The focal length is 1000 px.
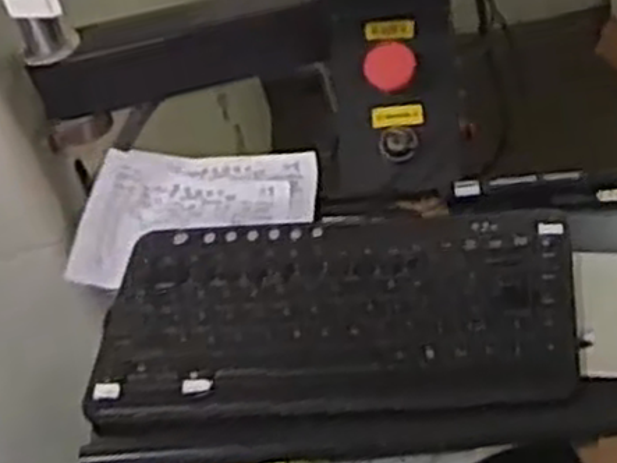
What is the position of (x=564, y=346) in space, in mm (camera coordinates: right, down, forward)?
(164, 74, 627)

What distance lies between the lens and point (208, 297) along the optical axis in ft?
2.342

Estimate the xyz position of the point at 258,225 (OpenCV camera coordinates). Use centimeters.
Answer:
(-3.4, -0.4, 76.4)

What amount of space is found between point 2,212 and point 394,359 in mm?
482

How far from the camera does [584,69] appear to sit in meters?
2.000

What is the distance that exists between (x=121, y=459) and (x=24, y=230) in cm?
39.9

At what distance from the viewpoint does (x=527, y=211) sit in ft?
2.337

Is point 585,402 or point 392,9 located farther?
point 392,9

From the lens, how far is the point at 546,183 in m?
0.732

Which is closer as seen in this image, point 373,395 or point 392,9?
point 373,395

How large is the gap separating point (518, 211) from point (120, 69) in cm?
39.1

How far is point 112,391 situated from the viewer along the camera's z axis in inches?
26.90

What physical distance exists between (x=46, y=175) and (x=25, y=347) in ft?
0.771

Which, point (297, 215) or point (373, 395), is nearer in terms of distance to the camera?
point (373, 395)

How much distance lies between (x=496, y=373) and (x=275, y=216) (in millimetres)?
234

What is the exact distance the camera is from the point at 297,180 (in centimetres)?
78.5

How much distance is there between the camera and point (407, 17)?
829mm

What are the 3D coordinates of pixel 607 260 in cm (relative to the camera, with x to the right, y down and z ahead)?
(20.7, 2.0, 67.4)

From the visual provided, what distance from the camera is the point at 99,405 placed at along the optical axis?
67.8cm

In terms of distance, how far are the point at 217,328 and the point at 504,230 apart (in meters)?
0.206

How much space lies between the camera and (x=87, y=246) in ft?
2.551
